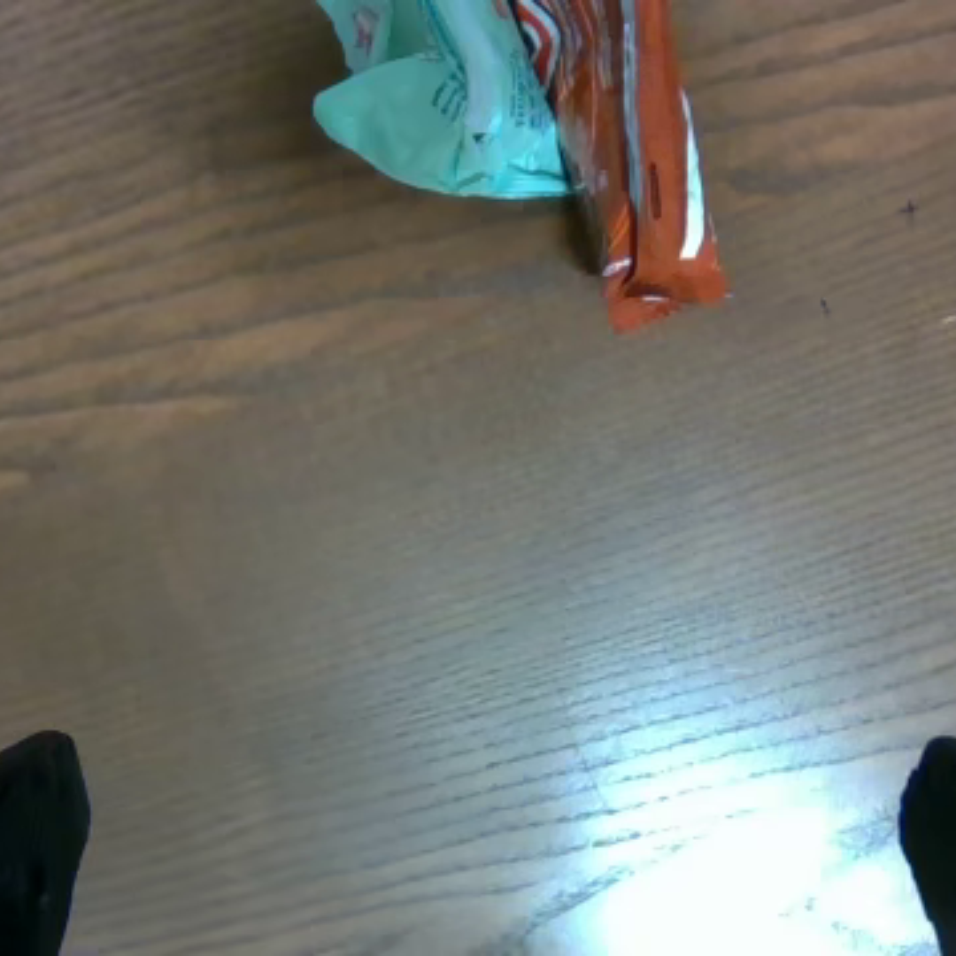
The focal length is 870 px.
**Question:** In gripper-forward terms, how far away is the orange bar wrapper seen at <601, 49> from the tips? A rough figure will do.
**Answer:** about 8 in

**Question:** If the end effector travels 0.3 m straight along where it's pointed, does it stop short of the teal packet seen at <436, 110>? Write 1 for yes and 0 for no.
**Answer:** 0

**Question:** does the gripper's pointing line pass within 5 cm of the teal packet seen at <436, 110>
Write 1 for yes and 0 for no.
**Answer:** 0

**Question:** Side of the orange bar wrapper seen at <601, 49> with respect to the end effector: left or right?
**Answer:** right

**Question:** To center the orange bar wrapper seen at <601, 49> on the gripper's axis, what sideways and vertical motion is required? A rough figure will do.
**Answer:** right 1 in, up 3 in

